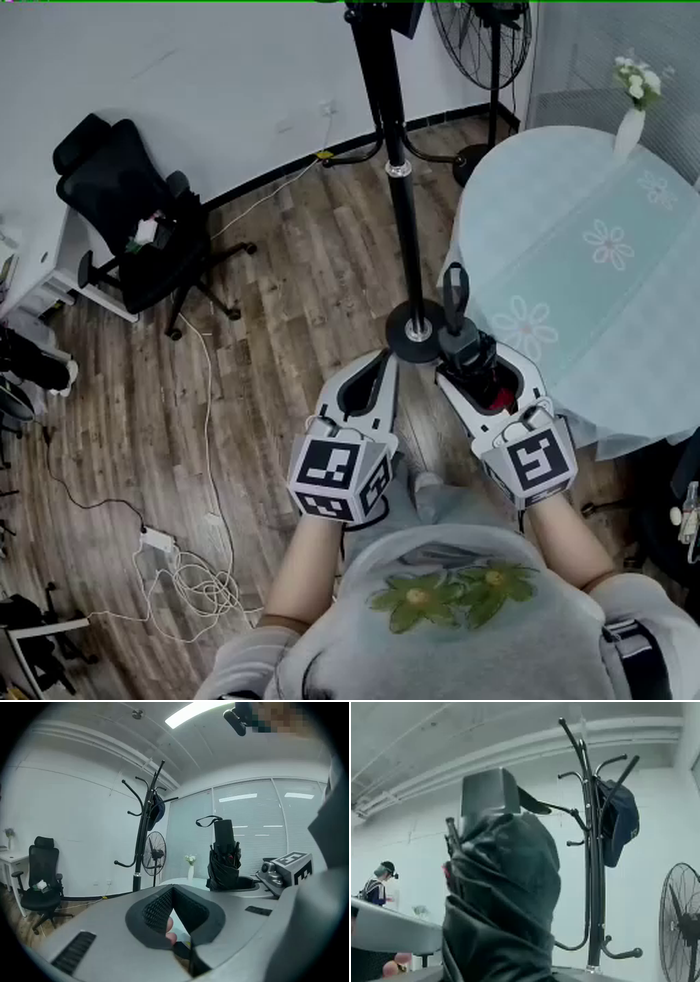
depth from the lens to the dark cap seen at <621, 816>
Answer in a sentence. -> In this image, the depth of the dark cap seen at <621, 816> is roughly 50 cm.
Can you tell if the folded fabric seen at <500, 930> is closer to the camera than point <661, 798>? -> Yep
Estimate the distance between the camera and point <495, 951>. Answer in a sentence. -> In this image, the depth of point <495, 951> is roughly 7 cm.
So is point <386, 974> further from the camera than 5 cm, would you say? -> Yep
